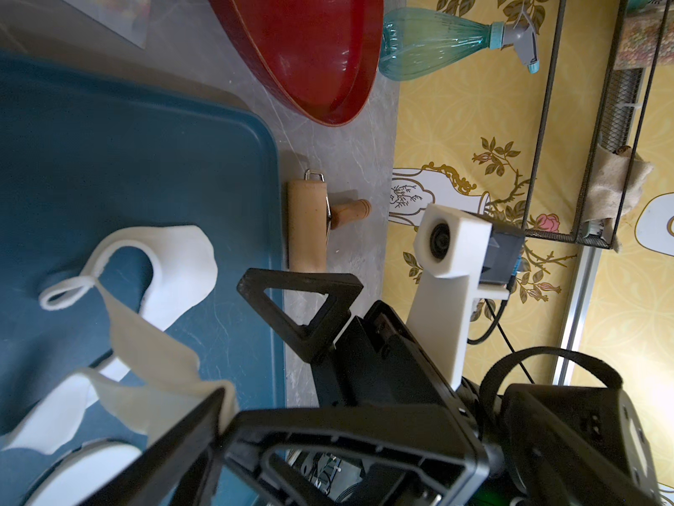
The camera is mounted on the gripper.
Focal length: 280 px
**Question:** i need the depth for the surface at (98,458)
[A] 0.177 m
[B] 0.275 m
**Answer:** [A] 0.177 m

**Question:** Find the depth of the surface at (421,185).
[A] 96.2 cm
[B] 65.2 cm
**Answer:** [B] 65.2 cm

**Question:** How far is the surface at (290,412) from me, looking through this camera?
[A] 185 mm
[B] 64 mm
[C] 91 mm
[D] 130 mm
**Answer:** [C] 91 mm

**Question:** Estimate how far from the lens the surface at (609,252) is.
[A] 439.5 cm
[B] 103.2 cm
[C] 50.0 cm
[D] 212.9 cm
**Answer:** [C] 50.0 cm

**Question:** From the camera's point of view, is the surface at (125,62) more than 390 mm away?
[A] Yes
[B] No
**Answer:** [B] No

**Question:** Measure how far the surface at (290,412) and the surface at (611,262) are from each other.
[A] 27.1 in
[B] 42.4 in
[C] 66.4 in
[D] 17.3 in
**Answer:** [A] 27.1 in

